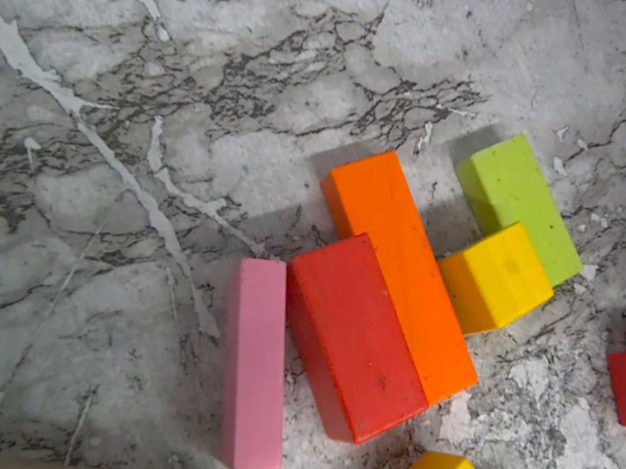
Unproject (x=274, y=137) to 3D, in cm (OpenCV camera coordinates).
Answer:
(-1.3, -3.3, 22.0)

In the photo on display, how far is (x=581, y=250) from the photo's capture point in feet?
0.816

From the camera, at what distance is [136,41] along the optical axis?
0.213m

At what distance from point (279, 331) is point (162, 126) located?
8.2cm

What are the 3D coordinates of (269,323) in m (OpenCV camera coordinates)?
(-0.012, 0.026, 0.176)

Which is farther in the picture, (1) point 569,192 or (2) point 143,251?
(1) point 569,192

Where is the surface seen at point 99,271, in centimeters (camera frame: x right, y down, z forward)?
(-6.8, 1.2, 19.3)

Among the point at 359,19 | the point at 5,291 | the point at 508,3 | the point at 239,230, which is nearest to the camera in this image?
the point at 5,291

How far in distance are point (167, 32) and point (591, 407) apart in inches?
8.54

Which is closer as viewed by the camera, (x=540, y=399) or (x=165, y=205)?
(x=165, y=205)

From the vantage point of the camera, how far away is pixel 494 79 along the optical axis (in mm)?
255

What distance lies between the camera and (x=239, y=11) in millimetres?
228

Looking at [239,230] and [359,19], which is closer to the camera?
[239,230]

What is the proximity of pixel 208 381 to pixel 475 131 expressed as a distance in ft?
0.477

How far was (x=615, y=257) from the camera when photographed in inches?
9.95

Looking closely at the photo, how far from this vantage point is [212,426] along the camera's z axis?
191mm

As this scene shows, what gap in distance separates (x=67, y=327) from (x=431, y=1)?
0.623 feet

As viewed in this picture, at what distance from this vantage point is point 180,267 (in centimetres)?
20.0

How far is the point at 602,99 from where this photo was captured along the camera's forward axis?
0.271 meters

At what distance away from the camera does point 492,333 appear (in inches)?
8.94

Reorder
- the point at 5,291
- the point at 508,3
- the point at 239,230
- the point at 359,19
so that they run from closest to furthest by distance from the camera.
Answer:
the point at 5,291 → the point at 239,230 → the point at 359,19 → the point at 508,3

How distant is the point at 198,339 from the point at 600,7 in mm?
244

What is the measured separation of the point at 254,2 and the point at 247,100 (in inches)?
1.52
